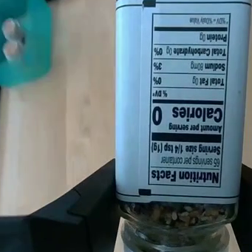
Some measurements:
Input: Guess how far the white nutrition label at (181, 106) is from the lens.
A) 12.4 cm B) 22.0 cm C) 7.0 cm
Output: C)
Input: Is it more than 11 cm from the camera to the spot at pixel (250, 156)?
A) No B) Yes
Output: B)
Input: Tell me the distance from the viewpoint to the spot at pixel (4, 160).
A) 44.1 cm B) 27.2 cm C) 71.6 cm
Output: A)
